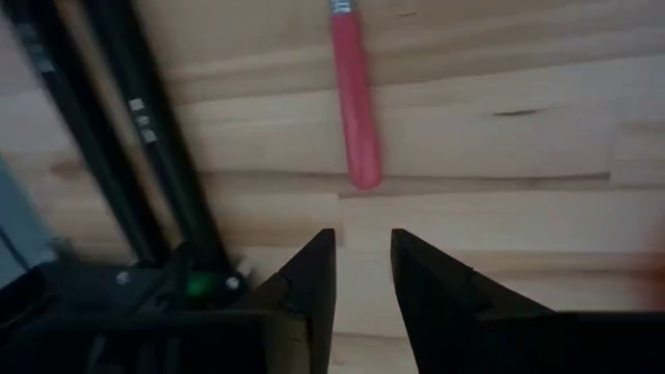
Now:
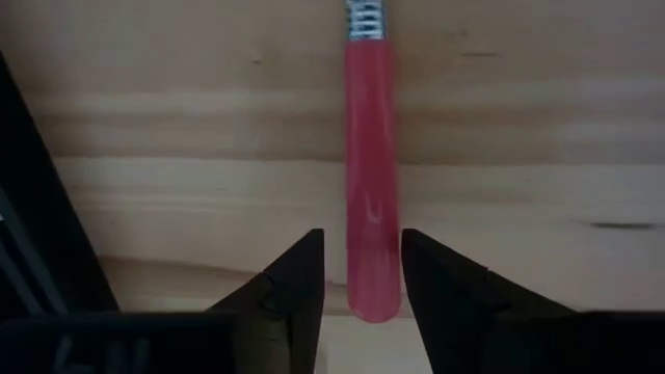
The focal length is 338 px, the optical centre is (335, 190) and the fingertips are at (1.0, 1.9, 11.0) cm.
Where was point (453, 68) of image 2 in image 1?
[396, 23]
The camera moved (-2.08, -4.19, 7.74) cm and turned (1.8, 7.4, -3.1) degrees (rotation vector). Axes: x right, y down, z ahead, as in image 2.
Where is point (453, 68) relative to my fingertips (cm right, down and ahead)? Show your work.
Match in image 1: (396, 23)
Lens distortion: small
Without the rotation = (396, 23) rotated by (-1.8, -7.4, 3.1) degrees = (360, 41)
Shift in x = 360 − 453 = -93 px
Pixels from centre = 360 − 335 = 25 px
Depth = (focal length × move right − pixels from centre × move ahead) ÷ shift = (338 × (-2.08) − 25 × 7.74) ÷ (-93) = (-703.04 − 193.5) ÷ (-93) = -896.54 ÷ (-93) = 9.6 cm
Right of the camera = (x − centre x) × depth ÷ focal length = (453 − 335) × 9.6 ÷ 338 = 3.4 cm
Down from the camera = (y − centre y) × depth ÷ focal length = (68 − 190) × 9.6 ÷ 338 = -3.5 cm
From the fingertips = (right, down, depth) − fingertips = (3.4, -3.5, 9.6) − (1.0, 1.9, 11.0) = (2.4, -5.4, -1.4) cm
Would closing now pinch that exact spot? no
